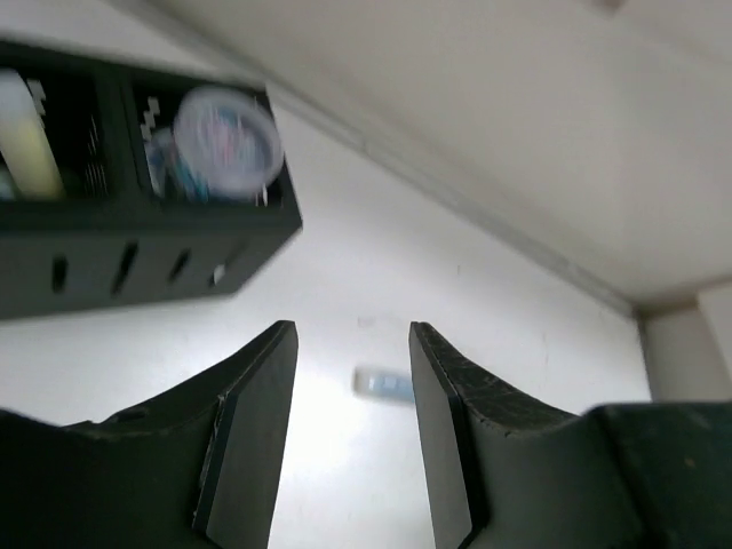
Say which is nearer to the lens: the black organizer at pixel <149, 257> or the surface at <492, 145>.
The black organizer at pixel <149, 257>
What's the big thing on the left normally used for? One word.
Storage
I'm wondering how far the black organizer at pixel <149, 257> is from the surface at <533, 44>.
~39.0cm
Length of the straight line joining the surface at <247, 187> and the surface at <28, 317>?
~16.8cm
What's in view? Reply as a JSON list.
["black gripper fingers", "black organizer", "round translucent item", "pale yellow item with white top", "small pale object", "white surface"]
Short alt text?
Gripper above a small pale object
